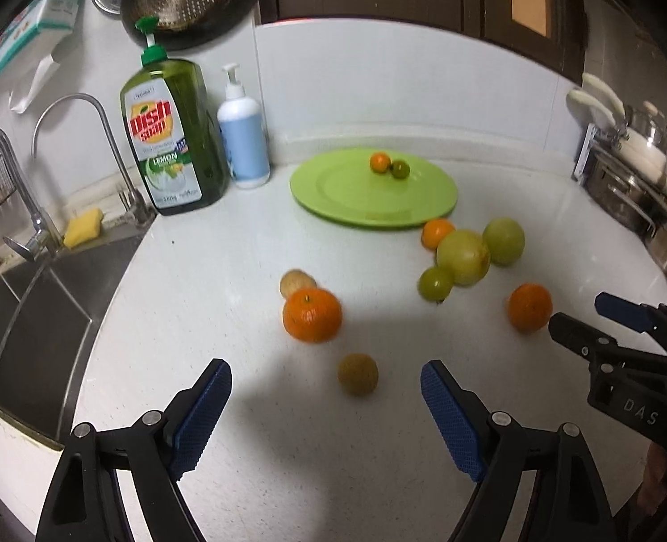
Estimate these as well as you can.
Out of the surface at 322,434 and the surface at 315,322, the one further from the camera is the surface at 315,322.
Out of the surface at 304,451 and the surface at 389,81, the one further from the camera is the surface at 389,81.
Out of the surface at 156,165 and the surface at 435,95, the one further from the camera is the surface at 435,95.
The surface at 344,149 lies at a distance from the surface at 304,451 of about 43 centimetres.
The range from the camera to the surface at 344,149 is 43 centimetres.
